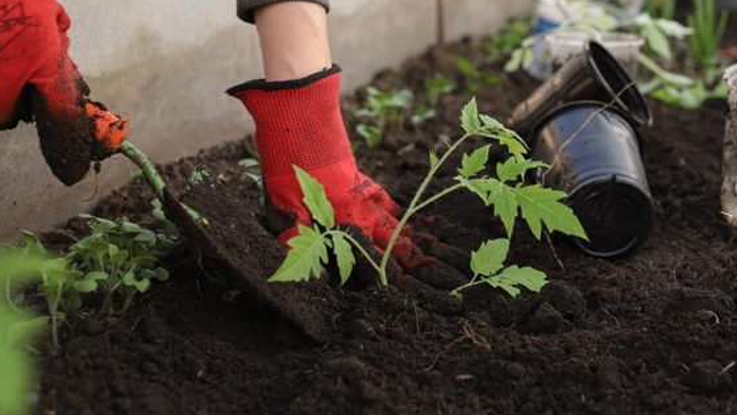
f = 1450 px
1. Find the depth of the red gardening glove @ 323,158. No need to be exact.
The camera is separated from the red gardening glove @ 323,158 by 89 cm.
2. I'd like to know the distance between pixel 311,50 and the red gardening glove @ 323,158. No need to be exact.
The 3D distance between pixel 311,50 and the red gardening glove @ 323,158 comes to 7 cm.
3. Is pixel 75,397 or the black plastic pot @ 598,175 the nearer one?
Of pixel 75,397 and the black plastic pot @ 598,175, the camera is closer to pixel 75,397.
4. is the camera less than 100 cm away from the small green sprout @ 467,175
Yes
